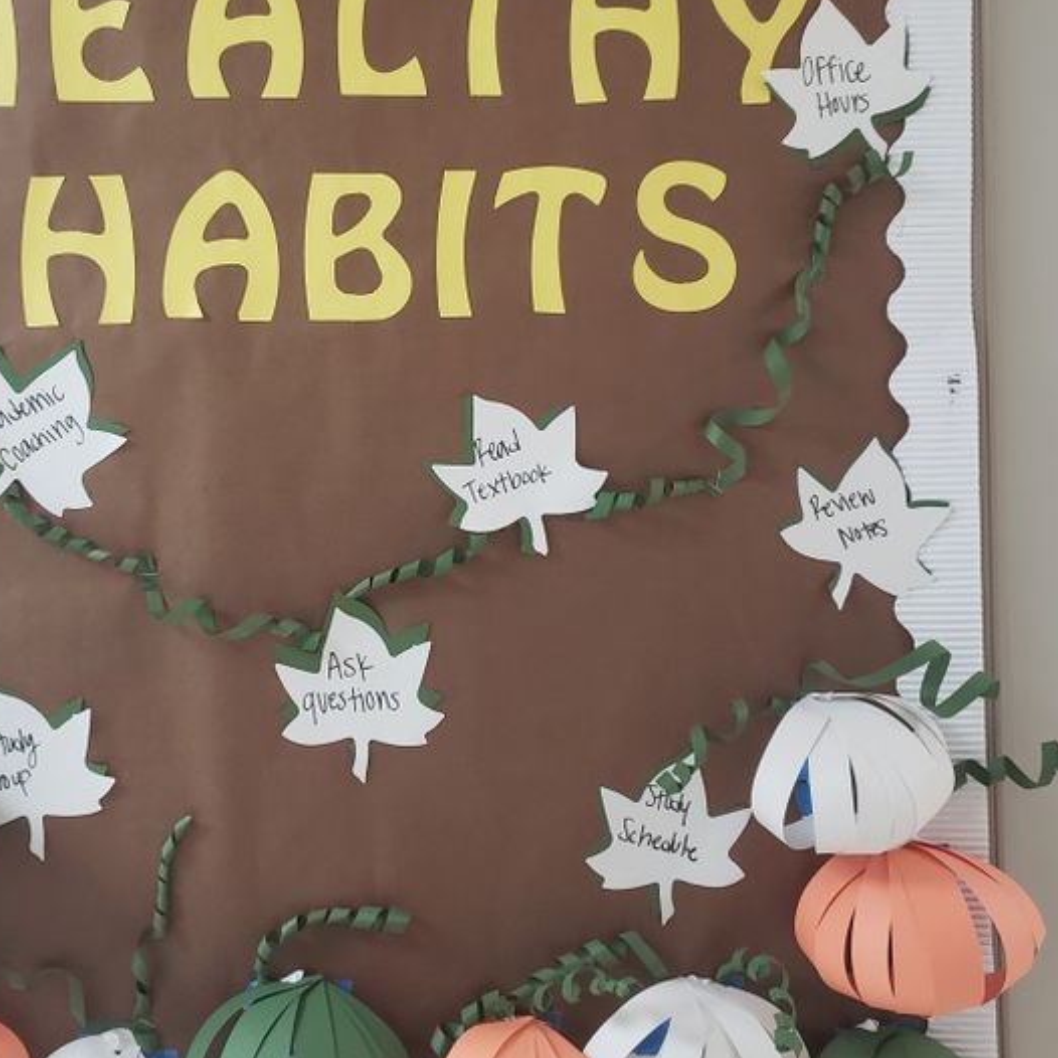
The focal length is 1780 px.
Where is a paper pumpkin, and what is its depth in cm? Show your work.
Pixel: (916, 930)
Edge pixels: (795, 920), (1042, 938)
Apparent size = √((1042 − 795)² + (938 − 920)²) = 248 px
True size ≈ 16.8 cm
Depth = focal length × true size ÷ apparent size = 1780 × 16.8 ÷ 248 = 120.6 cm
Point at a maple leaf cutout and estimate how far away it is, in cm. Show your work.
Pixel: (361, 686)
Edge pixels: (290, 741), (425, 636)
Apparent size = √((425 − 290)² + (741 − 636)²) = 171 px
True size ≈ 12.2 cm
Depth = focal length × true size ÷ apparent size = 1780 × 12.2 ÷ 171 = 127.0 cm
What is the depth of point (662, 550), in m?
1.281
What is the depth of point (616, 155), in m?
1.282
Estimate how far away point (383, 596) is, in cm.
127.0
